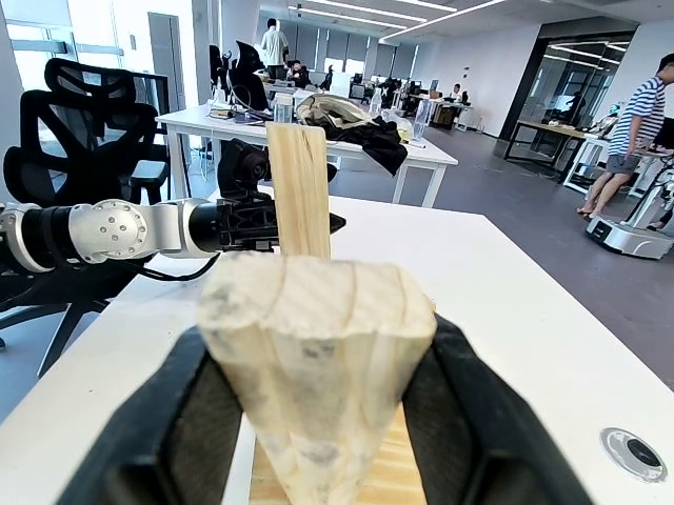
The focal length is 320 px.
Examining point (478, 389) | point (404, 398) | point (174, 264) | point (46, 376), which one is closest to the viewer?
point (478, 389)

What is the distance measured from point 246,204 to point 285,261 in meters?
0.273

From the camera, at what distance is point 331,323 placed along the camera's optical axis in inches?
2.57

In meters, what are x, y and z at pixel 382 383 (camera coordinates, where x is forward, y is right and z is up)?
(0.073, 0.012, -0.024)

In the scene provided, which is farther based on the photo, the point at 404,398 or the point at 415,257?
the point at 415,257

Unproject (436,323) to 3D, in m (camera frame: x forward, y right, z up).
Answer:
(0.072, 0.024, -0.010)

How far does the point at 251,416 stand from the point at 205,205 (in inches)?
11.77

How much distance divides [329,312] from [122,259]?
34.4 centimetres

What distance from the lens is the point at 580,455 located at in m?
0.283

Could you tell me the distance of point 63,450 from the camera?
9.28 inches

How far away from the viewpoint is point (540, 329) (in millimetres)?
432

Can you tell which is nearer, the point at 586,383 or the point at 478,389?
the point at 478,389

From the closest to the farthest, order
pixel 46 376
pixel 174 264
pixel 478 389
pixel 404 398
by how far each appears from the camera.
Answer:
pixel 478 389 < pixel 404 398 < pixel 46 376 < pixel 174 264

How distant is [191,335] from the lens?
0.068 meters

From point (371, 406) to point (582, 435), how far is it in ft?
1.116

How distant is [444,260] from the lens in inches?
22.49

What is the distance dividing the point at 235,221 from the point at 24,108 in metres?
1.333

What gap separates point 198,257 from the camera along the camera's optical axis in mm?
346

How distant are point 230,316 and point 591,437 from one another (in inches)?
15.03

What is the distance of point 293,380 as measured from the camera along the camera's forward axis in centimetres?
7.1

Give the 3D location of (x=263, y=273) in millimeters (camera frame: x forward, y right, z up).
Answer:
(73, -15, 2)

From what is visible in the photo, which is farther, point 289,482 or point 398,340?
point 289,482

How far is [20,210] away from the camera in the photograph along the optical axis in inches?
11.85
